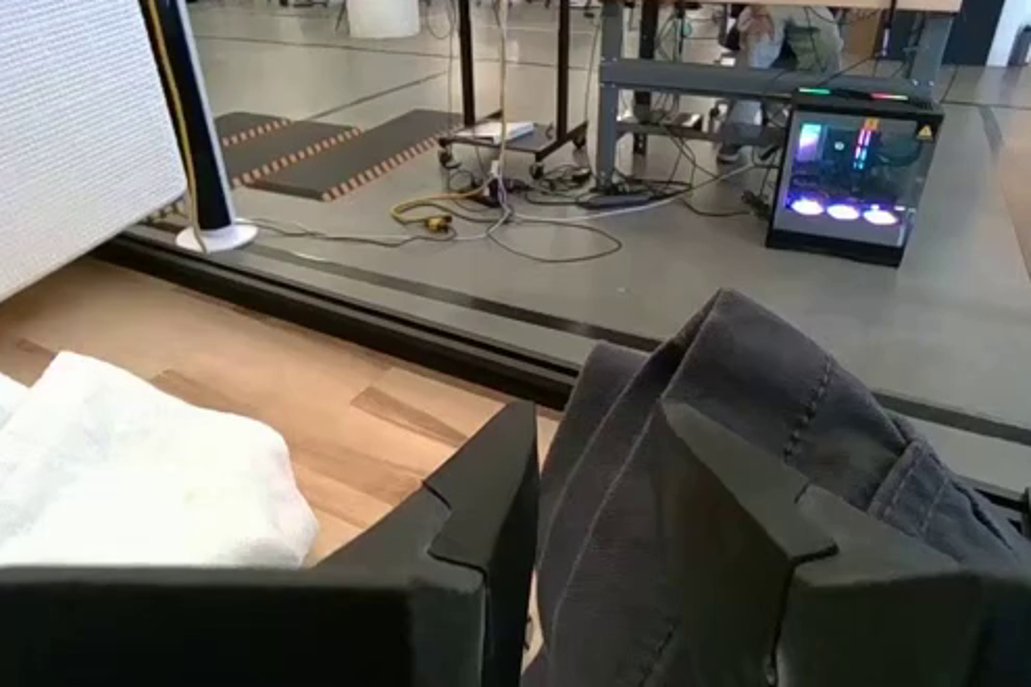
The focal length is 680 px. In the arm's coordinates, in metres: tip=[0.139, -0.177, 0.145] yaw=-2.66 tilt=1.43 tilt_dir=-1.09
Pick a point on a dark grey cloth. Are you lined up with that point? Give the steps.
Dark grey cloth: pixel (740, 365)
Going straight down, the gripper lands at: (582, 629)
Error right in the image ≈ 0.035 m
Error up in the image ≈ 0.034 m
Image right, in the arm's axes = (cos(yaw), sin(yaw)) = (cos(-2.66), sin(-2.66)) = (-0.886, -0.463)
Image up, in the arm's axes = (-sin(yaw), cos(yaw)) = (0.463, -0.886)
Move = error right × image right + error up × image up = 0.035 × (-0.886, -0.463) + 0.034 × (0.463, -0.886) = (-0.015, -0.046) m
Target = tip + move = (0.139, -0.177) + (-0.015, -0.046) = (0.124, -0.223) m
Distance to move = √((-0.015)² + (-0.046)²) = 0.048 m
Lined up (within 0.02 m)? 0.048 ≥ 0.02, so no
